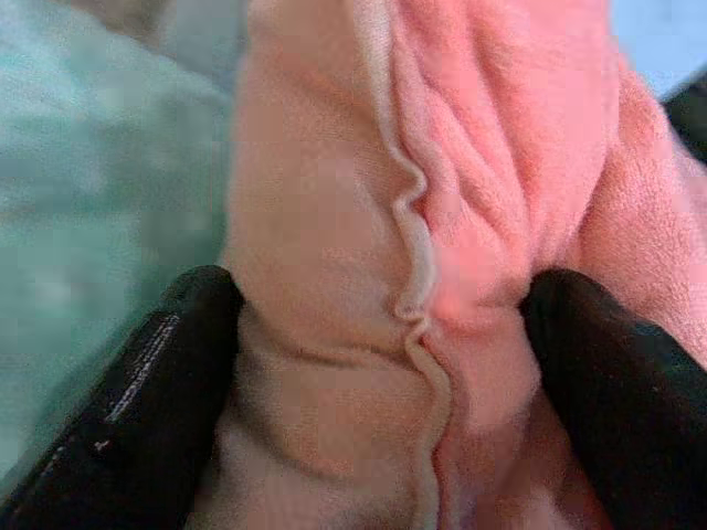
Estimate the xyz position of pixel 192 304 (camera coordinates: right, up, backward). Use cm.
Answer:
(-2.8, -0.7, -7.8)

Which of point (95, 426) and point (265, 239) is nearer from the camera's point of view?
point (95, 426)

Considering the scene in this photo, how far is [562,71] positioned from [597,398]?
62 millimetres

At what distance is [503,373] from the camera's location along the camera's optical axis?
78mm

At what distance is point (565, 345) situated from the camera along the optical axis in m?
0.086

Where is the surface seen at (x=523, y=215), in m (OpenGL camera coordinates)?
(0.032, 0.009, -0.086)

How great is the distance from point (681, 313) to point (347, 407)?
7.3cm

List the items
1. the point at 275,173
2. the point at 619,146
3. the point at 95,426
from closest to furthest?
the point at 95,426 → the point at 275,173 → the point at 619,146

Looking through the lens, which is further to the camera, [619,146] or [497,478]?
[619,146]

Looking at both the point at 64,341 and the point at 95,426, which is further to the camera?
the point at 64,341

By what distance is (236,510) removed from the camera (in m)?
0.071

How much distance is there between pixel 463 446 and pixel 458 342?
0.016m

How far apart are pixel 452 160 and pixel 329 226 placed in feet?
0.076

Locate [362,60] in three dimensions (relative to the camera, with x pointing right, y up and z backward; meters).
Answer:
(0.001, 0.031, -0.069)

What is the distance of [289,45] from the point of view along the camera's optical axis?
3.01 inches

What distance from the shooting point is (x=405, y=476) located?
68 millimetres

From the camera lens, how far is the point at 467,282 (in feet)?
0.248

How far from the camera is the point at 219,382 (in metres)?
0.083

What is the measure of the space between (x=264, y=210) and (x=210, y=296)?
0.019 m

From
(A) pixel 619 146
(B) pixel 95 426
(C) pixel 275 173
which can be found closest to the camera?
(B) pixel 95 426

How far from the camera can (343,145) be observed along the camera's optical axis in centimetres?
7.4

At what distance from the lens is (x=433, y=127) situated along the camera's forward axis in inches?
2.89

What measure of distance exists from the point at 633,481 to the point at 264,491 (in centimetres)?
5.6
